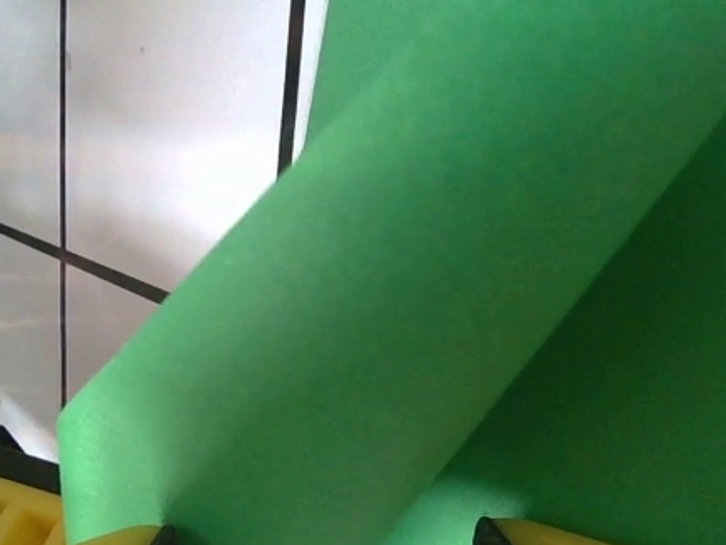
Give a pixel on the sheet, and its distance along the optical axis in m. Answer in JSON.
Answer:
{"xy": [446, 275], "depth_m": 0.072}

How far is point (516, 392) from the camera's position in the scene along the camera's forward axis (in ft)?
0.303

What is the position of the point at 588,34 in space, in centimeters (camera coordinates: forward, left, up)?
(6.6, -2.1, 2.3)

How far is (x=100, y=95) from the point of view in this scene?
170 mm

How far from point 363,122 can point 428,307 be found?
2.1 cm

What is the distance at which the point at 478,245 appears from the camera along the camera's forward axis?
70 millimetres

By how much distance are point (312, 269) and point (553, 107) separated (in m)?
0.029

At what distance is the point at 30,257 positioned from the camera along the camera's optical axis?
21.3 centimetres

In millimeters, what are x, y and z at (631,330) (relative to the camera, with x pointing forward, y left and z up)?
(82, -32, -7)

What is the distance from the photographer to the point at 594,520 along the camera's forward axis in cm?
8.5

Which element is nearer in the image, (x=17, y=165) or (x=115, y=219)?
(x=115, y=219)

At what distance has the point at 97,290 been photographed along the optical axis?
181 millimetres

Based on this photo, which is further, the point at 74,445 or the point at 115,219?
the point at 115,219

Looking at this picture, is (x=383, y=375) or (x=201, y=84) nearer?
(x=383, y=375)

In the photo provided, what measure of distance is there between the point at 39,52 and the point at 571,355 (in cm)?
18.3

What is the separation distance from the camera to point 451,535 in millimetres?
101

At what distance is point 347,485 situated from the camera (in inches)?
3.19

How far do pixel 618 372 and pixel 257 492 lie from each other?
0.047 m
